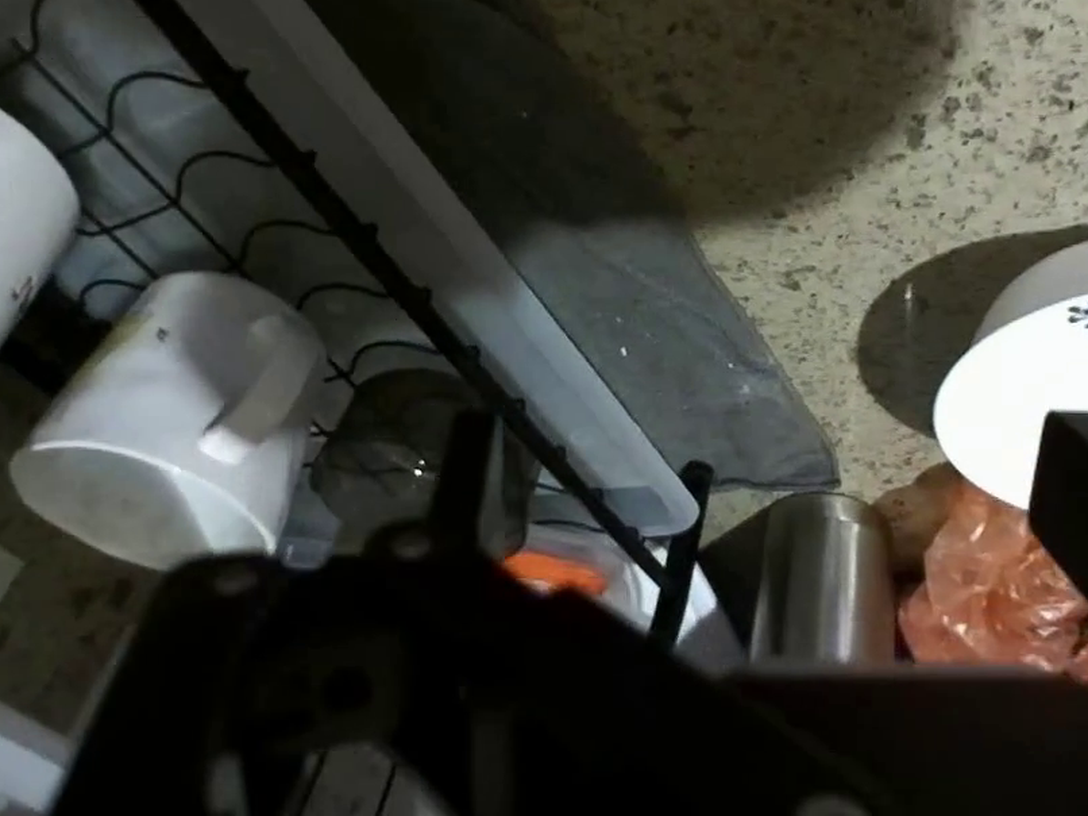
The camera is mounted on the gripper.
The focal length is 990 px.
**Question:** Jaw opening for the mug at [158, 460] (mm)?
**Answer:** about 91 millimetres

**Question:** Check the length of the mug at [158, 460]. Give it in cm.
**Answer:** about 12.9 centimetres

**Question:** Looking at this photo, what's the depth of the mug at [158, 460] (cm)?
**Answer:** about 35.0 centimetres

